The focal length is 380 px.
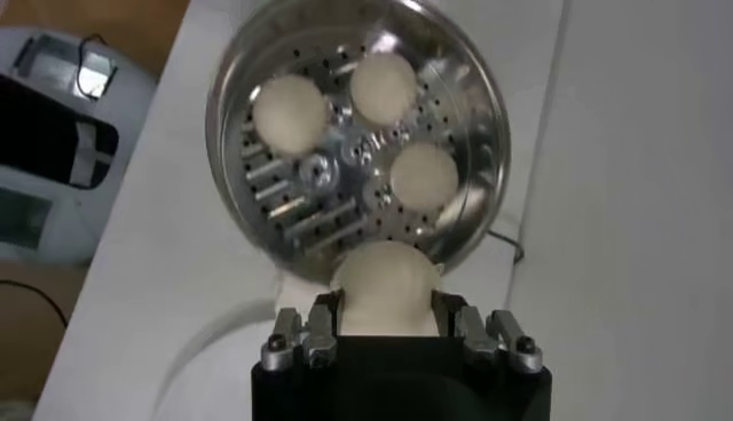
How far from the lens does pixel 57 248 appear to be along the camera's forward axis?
2.793 ft

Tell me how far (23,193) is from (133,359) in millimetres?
651

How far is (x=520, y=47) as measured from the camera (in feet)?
2.164

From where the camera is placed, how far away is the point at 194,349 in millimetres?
483

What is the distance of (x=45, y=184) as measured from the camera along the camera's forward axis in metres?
0.851

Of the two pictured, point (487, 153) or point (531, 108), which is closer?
point (487, 153)

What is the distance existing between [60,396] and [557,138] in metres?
0.780

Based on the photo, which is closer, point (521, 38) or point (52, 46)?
point (521, 38)

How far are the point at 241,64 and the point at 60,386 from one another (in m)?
0.440

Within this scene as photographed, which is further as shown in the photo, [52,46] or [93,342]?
[52,46]

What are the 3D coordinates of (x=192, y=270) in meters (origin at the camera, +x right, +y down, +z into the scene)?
(-0.236, 0.077, 0.495)

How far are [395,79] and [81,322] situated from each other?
1.555ft

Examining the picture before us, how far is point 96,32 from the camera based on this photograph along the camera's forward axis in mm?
1128

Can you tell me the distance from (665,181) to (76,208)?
1.114m

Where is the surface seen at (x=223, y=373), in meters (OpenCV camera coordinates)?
(-0.194, 0.213, 0.491)

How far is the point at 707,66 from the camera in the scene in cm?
41.4

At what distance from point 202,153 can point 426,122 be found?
305 mm

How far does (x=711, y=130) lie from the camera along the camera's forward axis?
392mm

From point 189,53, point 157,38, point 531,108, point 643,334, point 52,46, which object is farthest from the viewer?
point 157,38

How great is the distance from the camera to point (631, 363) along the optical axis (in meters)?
0.407

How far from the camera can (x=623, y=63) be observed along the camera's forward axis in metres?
0.524

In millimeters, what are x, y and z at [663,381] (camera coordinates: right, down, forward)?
(295, 170, 374)

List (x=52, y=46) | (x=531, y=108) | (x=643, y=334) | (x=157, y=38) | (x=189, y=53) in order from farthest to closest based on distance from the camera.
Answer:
(x=157, y=38), (x=52, y=46), (x=531, y=108), (x=189, y=53), (x=643, y=334)
